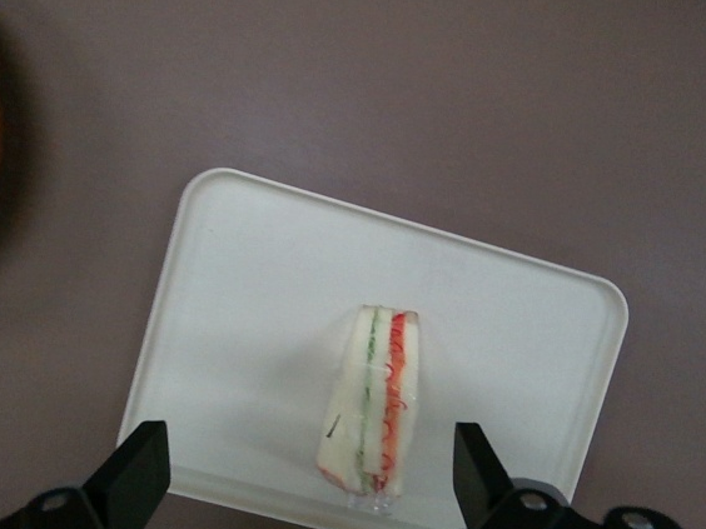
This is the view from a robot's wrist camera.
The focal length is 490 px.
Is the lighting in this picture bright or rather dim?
It's rather dim, with soft, muted light and darker corners.
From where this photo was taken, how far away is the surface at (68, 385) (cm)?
Around 38.6cm.
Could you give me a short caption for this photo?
A wrapped sandwich sits on a white tray between the dark fingers of a gripper.
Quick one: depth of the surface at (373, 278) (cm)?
It's roughly 39.6cm from the lens.
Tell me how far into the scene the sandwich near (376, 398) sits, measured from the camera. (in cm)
Roughly 34.3cm from the viewpoint.
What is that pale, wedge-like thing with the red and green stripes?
A wrapped sandwich, possibly a toy
